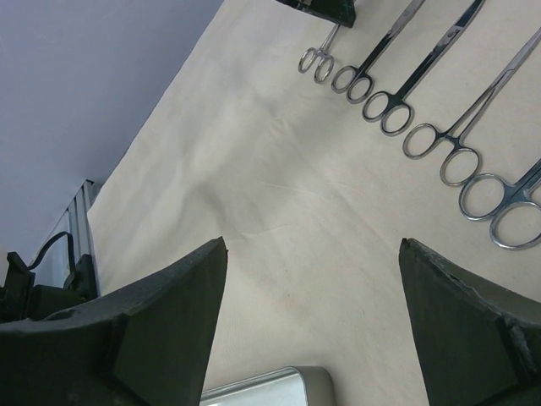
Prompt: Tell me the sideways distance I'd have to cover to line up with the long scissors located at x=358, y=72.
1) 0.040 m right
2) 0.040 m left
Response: 1

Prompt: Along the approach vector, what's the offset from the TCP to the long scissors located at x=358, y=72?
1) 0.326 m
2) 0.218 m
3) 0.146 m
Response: 2

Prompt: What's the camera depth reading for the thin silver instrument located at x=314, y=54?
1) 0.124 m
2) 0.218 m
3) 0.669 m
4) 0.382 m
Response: 4

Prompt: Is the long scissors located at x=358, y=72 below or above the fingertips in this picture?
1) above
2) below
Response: 1

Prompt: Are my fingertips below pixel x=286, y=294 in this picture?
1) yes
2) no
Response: 2

